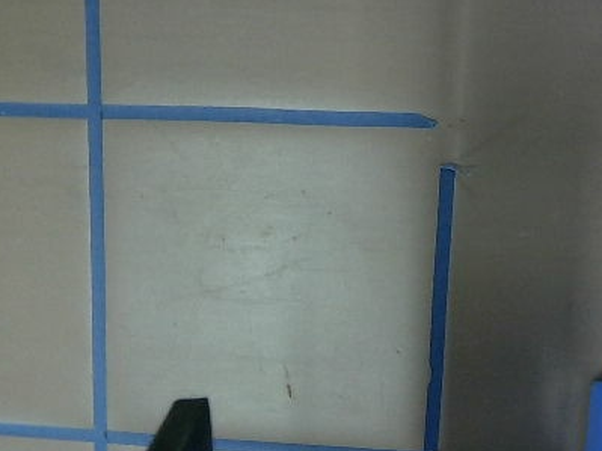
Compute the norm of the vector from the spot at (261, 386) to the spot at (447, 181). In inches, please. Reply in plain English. Somewhere around 8 in.
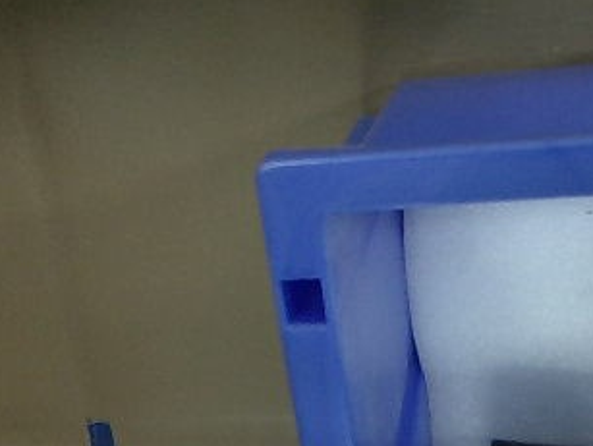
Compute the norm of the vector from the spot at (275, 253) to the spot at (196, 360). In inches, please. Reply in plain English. Somewhere around 7 in.
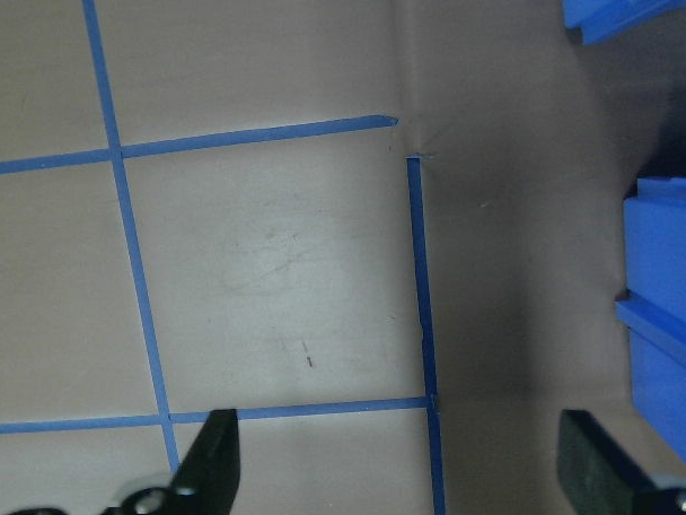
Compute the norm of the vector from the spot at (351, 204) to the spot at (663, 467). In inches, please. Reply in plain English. Somewhere around 14 in.
